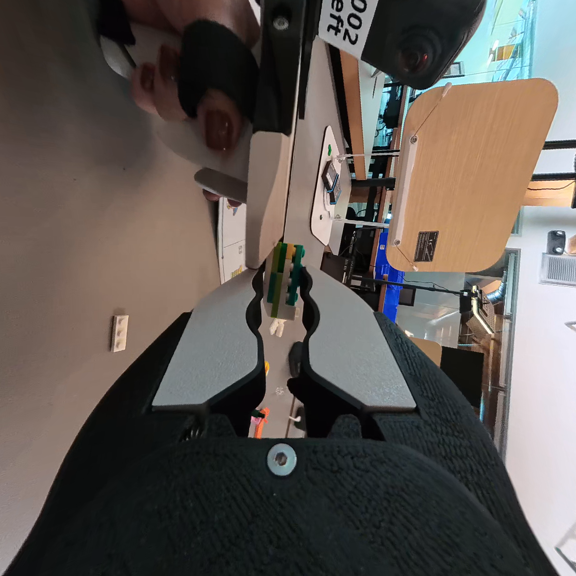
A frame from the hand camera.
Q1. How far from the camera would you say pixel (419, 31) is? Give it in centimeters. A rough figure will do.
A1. 13 cm

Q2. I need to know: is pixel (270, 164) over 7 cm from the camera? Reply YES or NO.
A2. YES

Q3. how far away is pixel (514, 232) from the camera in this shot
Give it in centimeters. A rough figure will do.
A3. 350 cm

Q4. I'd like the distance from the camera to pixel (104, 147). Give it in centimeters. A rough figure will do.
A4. 15 cm

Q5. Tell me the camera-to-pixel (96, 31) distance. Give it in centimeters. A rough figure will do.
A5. 13 cm

